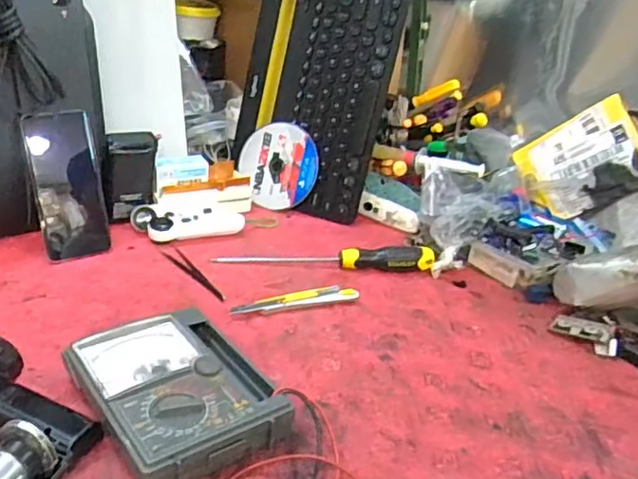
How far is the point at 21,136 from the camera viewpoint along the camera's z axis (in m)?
0.627

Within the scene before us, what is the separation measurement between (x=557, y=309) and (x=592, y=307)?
0.037m

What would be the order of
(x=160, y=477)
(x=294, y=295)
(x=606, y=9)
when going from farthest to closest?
(x=606, y=9) → (x=294, y=295) → (x=160, y=477)

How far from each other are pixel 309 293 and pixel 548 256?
10.46 inches

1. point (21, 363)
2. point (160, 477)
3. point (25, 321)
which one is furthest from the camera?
point (25, 321)

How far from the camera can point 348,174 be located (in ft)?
2.570

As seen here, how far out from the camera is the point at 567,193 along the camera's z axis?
759 millimetres

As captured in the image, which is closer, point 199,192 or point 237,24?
point 199,192

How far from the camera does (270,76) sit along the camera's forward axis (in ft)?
2.653

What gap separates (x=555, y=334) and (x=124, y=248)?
46.2 centimetres

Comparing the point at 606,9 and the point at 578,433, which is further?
the point at 606,9

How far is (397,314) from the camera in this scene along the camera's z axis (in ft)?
2.096

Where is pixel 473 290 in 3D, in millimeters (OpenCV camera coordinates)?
(167, 56, 703)

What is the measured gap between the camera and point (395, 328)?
2.019ft

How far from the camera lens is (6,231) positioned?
65.4 centimetres

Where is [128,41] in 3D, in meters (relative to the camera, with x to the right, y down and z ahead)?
(-0.237, -0.247, 0.742)

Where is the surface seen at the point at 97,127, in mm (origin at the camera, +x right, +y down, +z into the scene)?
(-252, -127, 676)

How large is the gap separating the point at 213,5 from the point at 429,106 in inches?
15.11

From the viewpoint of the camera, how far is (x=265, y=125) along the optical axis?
32.09 inches

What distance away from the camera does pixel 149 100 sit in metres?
0.772

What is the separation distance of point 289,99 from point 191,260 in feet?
0.859

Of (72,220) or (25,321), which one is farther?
(72,220)

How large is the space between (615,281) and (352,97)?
35.5 centimetres
